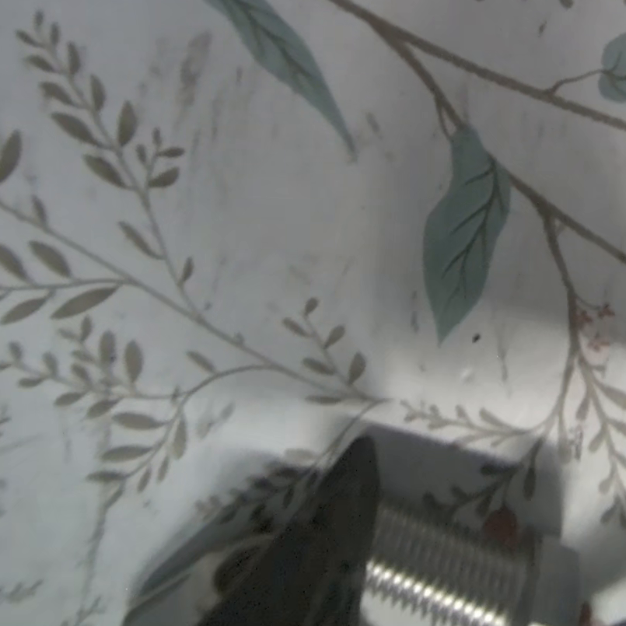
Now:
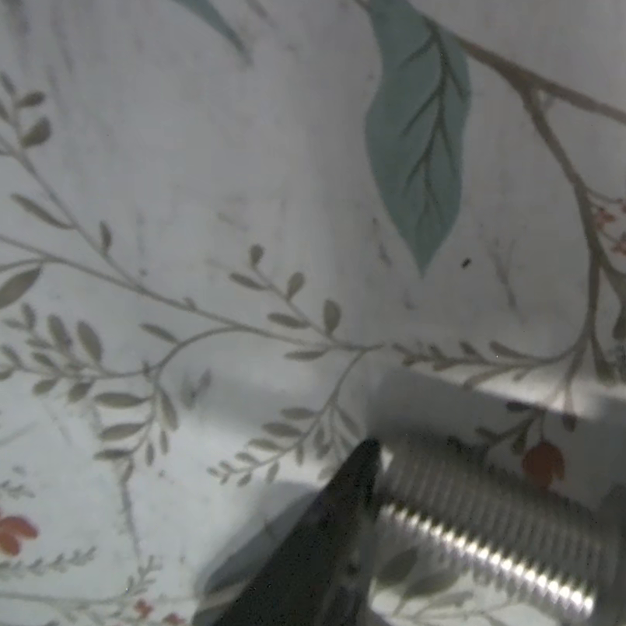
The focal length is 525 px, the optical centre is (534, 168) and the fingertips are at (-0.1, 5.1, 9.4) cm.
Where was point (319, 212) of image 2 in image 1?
[372, 280]
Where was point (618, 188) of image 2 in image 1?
[598, 298]
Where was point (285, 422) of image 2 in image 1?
[285, 462]
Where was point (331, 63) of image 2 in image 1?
[414, 172]
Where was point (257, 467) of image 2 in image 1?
[243, 506]
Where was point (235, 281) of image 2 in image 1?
[285, 325]
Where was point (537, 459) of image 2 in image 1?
[496, 524]
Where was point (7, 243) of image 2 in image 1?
[96, 261]
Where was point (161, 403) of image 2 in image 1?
[176, 429]
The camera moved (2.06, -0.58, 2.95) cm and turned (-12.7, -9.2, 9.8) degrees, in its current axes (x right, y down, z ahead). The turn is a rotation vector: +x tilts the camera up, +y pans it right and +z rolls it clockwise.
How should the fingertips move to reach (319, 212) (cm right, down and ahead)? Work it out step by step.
In image 1: (372, 280)
Lens distortion: small
Without the rotation = (372, 280) rotated by (12.7, 9.2, -9.8) degrees = (474, 178)
Disparity in x = 474 - 319 = 155 px
Pixels from centre = 474 - 534 = -60 px
Depth = (focal length × move right - pixels from centre × move ahead) / disparity = (525 × 2.06 - (-60) × 2.95) / 155 = (1081.5 - (-177)) / 155 = 1258.5 / 155 = 8.1 cm
Right of the camera = (x - centre x) × depth / focal length = (319 - 534) × 8.1 / 525 = -3.3 cm
Down from the camera = (y - centre y) × depth / focal length = (212 - 168) × 8.1 / 525 = 0.7 cm
From the fingertips = (right, down, depth) - fingertips = (-3.3, 0.7, 8.1) - (-0.1, 5.1, 9.4) = (-3.2, -4.4, -1.3) cm
Would the fingertips close on that exact spot? no
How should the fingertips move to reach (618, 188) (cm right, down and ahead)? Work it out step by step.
In image 1: (598, 298)
Lens distortion: small
Without the rotation = (598, 298) rotated by (12.7, 9.2, -9.8) degrees = (695, 162)
Disparity in x = 695 - 618 = 77 px
Pixels from centre = 695 - 534 = 161 px
Depth = (focal length × move right - pixels from centre × move ahead) / disparity = (525 × 2.06 - 161 × 2.95) / 77 = (1081.5 - 474.95) / 77 = 606.55 / 77 = 7.9 cm
Right of the camera = (x - centre x) × depth / focal length = (618 - 534) × 7.9 / 525 = 1.3 cm
Down from the camera = (y - centre y) × depth / focal length = (188 - 168) × 7.9 / 525 = 0.3 cm
From the fingertips = (right, down, depth) - fingertips = (1.3, 0.3, 7.9) - (-0.1, 5.1, 9.4) = (1.4, -4.8, -1.5) cm
Would the fingertips close on that exact spot? no
